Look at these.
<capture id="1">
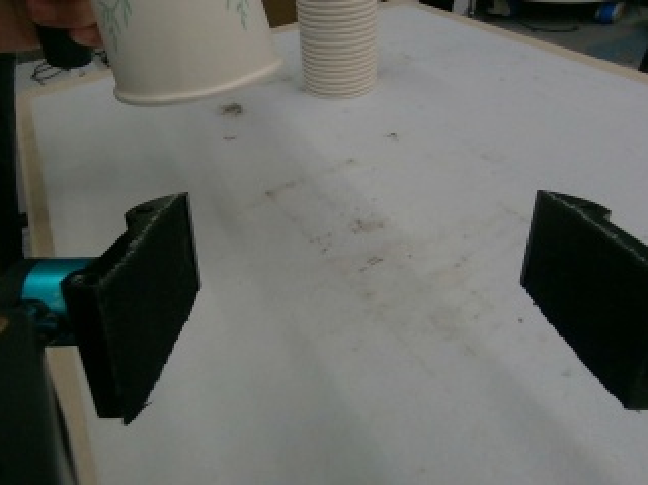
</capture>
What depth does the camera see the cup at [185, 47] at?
148 mm
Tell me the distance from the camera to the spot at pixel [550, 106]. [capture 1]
378 mm
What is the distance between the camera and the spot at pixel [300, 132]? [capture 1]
370 mm
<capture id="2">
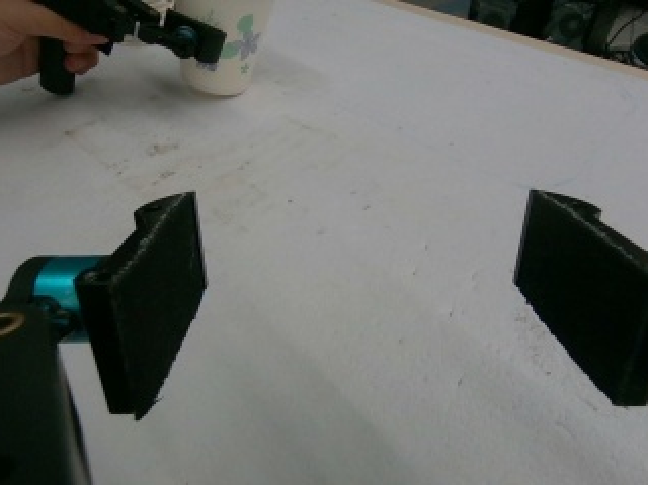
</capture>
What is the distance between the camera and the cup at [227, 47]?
310 mm
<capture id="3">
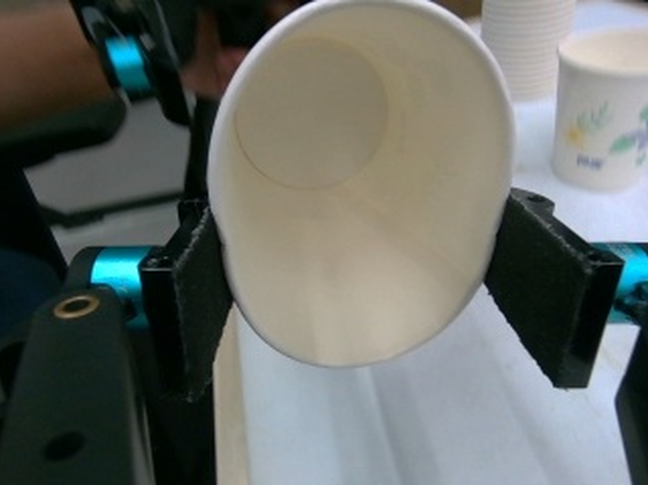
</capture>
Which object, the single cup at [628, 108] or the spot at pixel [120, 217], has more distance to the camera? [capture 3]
The spot at pixel [120, 217]
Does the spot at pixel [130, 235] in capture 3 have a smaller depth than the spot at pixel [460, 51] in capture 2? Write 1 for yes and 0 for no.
0
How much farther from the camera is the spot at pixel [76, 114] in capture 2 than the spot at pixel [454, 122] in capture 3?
222 mm
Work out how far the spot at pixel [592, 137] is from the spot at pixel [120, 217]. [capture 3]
1438 mm
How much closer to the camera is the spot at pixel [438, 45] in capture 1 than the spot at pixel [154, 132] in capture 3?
1362 mm
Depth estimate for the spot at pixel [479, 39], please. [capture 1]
508 mm
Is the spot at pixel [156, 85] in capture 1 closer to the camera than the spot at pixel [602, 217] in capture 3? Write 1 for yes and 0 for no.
1
